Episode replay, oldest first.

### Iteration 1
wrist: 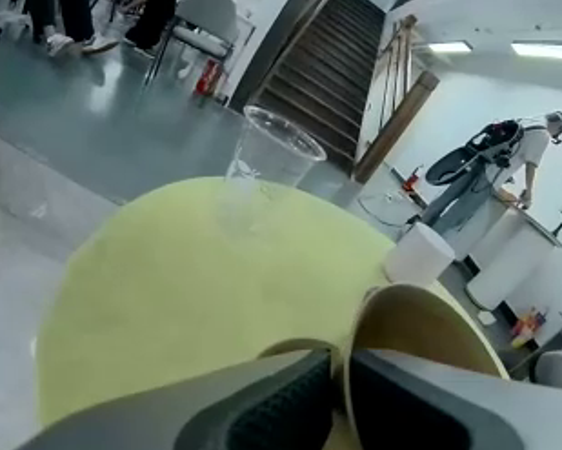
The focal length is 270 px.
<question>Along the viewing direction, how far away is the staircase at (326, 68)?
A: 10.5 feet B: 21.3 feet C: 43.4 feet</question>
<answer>A</answer>
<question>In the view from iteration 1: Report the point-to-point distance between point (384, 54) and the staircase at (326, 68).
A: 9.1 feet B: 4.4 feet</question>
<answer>B</answer>

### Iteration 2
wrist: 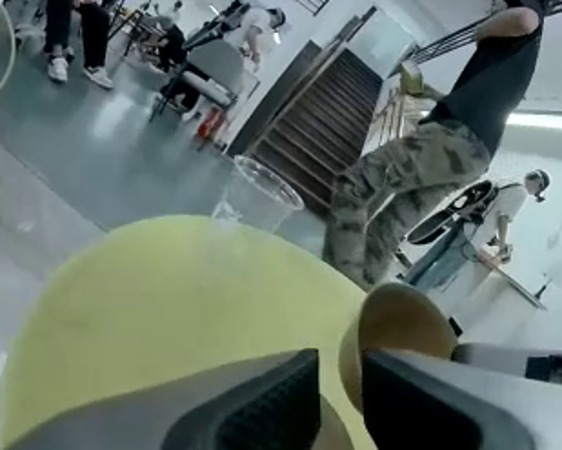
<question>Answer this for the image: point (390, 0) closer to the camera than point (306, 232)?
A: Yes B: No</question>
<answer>B</answer>
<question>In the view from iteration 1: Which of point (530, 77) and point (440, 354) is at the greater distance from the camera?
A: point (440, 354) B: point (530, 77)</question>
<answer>B</answer>
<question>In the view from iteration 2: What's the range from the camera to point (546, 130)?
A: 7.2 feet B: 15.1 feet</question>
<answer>A</answer>
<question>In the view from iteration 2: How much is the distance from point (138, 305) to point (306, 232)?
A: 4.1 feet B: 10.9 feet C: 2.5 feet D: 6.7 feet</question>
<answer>D</answer>
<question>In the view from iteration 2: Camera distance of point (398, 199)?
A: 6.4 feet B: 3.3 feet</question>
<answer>B</answer>
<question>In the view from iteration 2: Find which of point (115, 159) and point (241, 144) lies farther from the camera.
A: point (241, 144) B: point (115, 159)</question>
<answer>A</answer>
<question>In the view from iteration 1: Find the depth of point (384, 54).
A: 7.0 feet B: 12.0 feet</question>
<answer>B</answer>
